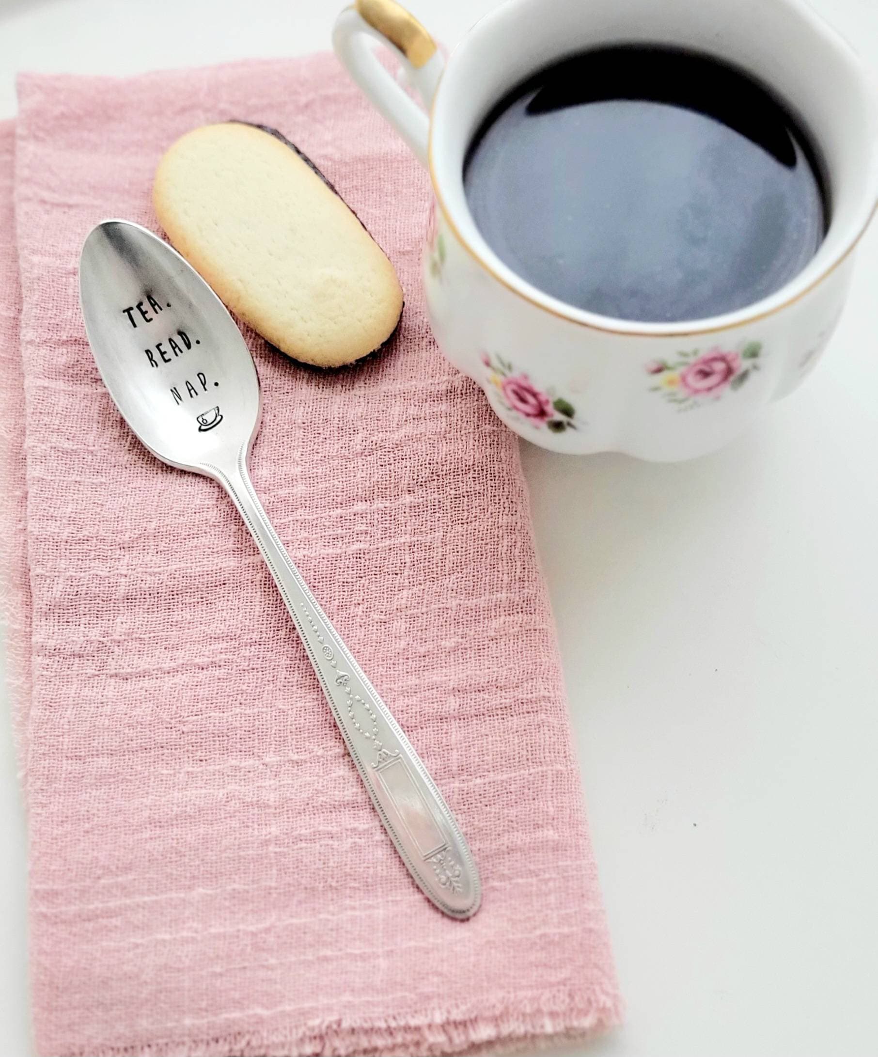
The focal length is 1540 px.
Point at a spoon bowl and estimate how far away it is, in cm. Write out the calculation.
Location: (166, 349)
Edge pixels: (101, 224), (227, 463)
Size in the image = √((227 - 101)² + (463 - 224)²) = 270 px
True size ≈ 5.4 cm
Depth = focal length × true size / size in the image = 1540 × 5.4 / 270 = 30.8 cm
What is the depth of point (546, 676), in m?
0.29
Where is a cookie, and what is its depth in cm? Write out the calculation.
Location: (277, 242)
Edge pixels: (178, 141), (378, 346)
Size in the image = √((378 - 178)² + (346 - 141)²) = 286 px
True size ≈ 5.8 cm
Depth = focal length × true size / size in the image = 1540 × 5.8 / 286 = 31.2 cm
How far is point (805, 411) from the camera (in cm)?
31.4
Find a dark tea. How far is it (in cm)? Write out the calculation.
Location: (648, 185)
Edge pixels: (467, 160), (825, 211)
Size in the image = √((825 - 467)² + (211 - 160)²) = 362 px
True size ≈ 6.4 cm
Depth = focal length × true size / size in the image = 1540 × 6.4 / 362 = 27.2 cm
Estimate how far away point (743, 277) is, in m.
0.27
